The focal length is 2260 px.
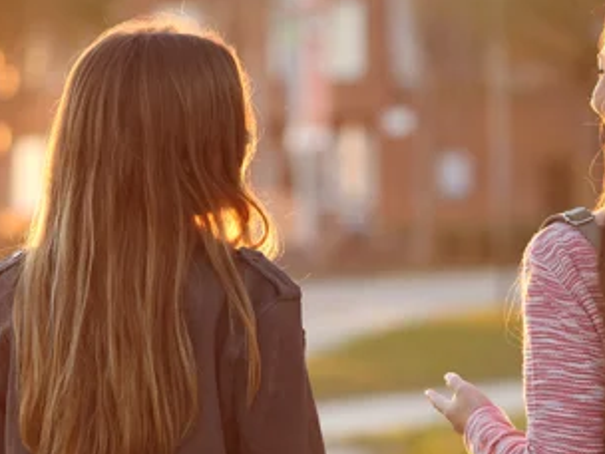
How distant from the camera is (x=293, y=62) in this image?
55.5 meters

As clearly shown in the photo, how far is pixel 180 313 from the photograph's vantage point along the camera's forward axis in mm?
3488

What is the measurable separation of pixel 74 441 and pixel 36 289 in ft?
0.81

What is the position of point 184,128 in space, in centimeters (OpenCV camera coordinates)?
(-18, -15, 351)

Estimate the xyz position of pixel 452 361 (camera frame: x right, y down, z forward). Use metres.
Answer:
(1.48, 1.32, 22.34)

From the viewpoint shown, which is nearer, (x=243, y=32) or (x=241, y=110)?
(x=241, y=110)

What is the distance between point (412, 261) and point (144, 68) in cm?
4735

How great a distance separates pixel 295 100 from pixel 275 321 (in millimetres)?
52376

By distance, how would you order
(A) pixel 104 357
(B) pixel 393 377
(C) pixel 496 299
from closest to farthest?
(A) pixel 104 357 → (B) pixel 393 377 → (C) pixel 496 299

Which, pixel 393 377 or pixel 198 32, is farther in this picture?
pixel 393 377

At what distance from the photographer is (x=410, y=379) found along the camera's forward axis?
20951 millimetres

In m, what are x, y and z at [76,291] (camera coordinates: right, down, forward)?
(-0.35, 0.10, 3.49)

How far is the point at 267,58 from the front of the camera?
5472cm

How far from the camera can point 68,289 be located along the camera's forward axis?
350 centimetres

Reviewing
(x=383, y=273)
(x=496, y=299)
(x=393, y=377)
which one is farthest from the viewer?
(x=383, y=273)

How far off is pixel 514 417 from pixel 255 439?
13.8 m

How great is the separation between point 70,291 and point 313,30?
52619mm

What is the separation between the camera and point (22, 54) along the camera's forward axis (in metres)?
37.6

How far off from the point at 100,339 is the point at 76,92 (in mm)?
391

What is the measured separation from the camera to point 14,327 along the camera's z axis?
357 centimetres

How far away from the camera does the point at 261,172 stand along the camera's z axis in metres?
52.6

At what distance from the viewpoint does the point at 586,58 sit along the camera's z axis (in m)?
46.7

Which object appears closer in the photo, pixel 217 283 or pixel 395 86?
pixel 217 283
